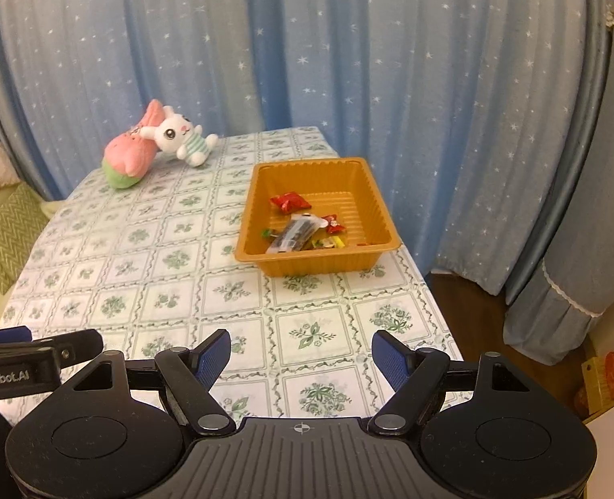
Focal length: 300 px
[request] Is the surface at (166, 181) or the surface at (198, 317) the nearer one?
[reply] The surface at (198, 317)
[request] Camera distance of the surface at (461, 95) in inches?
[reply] About 31.1 inches
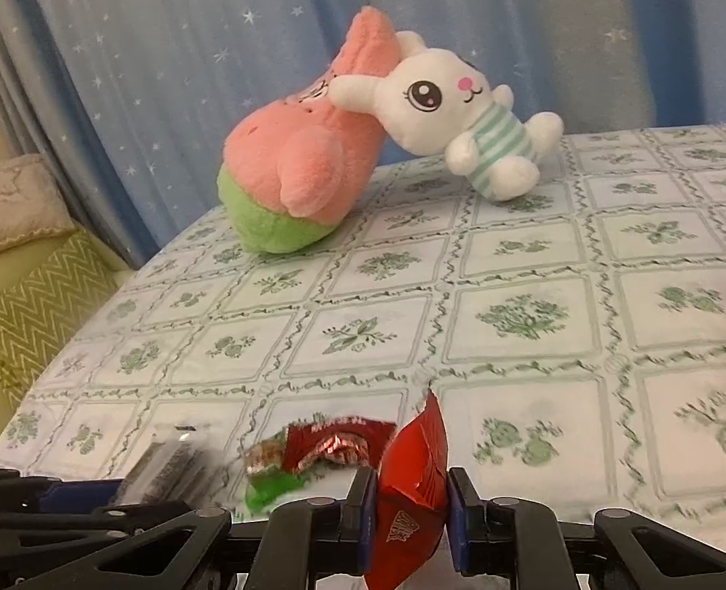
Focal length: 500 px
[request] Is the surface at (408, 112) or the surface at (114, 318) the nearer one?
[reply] The surface at (408, 112)
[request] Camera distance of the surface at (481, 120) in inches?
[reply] About 15.7 inches
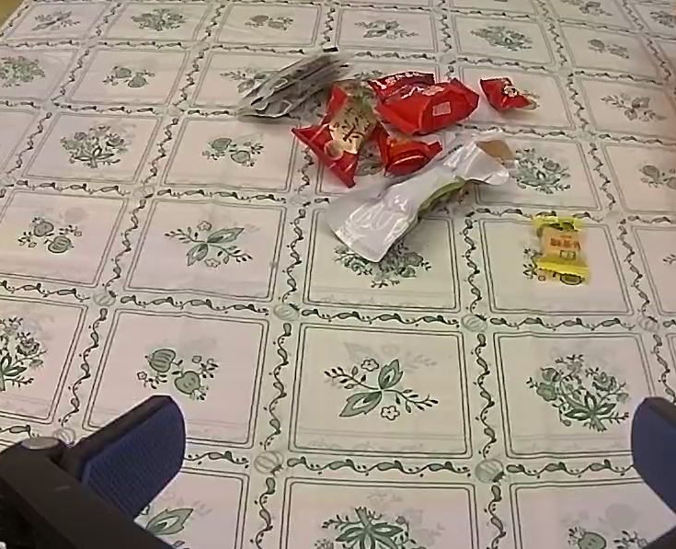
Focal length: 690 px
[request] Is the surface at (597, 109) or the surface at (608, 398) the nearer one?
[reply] The surface at (608, 398)
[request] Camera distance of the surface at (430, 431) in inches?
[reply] About 12.4 inches
